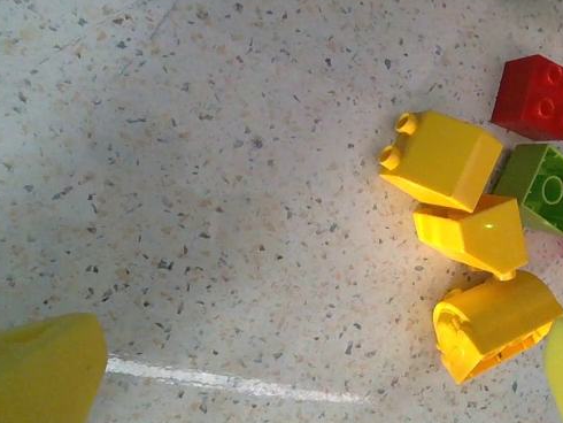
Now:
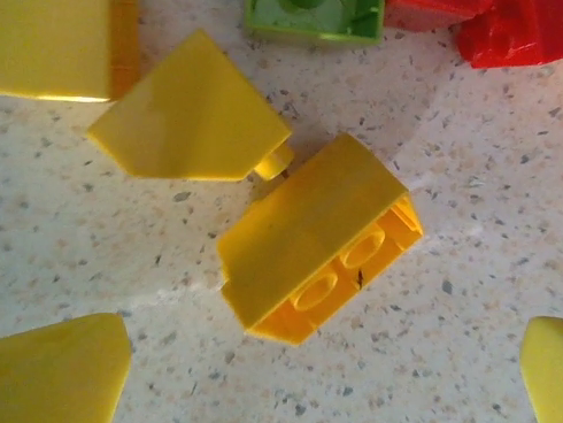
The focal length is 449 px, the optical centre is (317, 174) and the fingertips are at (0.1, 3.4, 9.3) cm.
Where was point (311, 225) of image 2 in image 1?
[515, 313]
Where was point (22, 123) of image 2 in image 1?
[370, 191]
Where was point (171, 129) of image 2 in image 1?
[486, 237]
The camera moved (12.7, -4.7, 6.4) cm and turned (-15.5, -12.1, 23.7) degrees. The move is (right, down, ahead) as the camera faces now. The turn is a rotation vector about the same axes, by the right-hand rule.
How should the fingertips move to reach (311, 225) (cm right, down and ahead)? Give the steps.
Same point in image 1: (515, 313)
Lens distortion: small
Without the rotation = (515, 313) rotated by (15.5, 12.1, -23.7) degrees = (653, 79)
Disparity in x = 653 - 311 = 342 px
Pixels from centre = 653 - 317 = 336 px
Depth = (focal length * move right - pixels from centre * move ahead) / disparity = (449 * 12.7 - 336 * 6.4) / 342 = (5702.3 - 2150.4) / 342 = 3551.9 / 342 = 10.4 cm
Right of the camera = (x - centre x) * depth / focal length = (311 - 317) * 10.4 / 449 = -0.1 cm
Down from the camera = (y - centre y) * depth / focal length = (225 - 174) * 10.4 / 449 = 1.2 cm
Offset = (right, down, depth) - fingertips = (-0.1, 1.2, 10.4) - (0.1, 3.4, 9.3) = (-0.2, -2.2, 1.1) cm
Between the fingers? no
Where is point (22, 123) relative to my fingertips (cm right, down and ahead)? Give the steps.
Same point in image 1: (370, 191)
Lens distortion: small
Without the rotation = (370, 191) rotated by (15.5, 12.1, -23.7) degrees = (448, 23)
Disparity in x = 448 - 22 = 426 px
Pixels from centre = 448 - 317 = 131 px
Depth = (focal length * move right - pixels from centre * move ahead) / disparity = (449 * 12.7 - 131 * 6.4) / 426 = (5702.3 - 838.4) / 426 = 4863.9 / 426 = 11.4 cm
Right of the camera = (x - centre x) * depth / focal length = (22 - 317) * 11.4 / 449 = -7.5 cm
Down from the camera = (y - centre y) * depth / focal length = (123 - 174) * 11.4 / 449 = -1.3 cm
Offset = (right, down, depth) - fingertips = (-7.5, -1.3, 11.4) - (0.1, 3.4, 9.3) = (-7.6, -4.7, 2.1) cm
Between the fingers? no
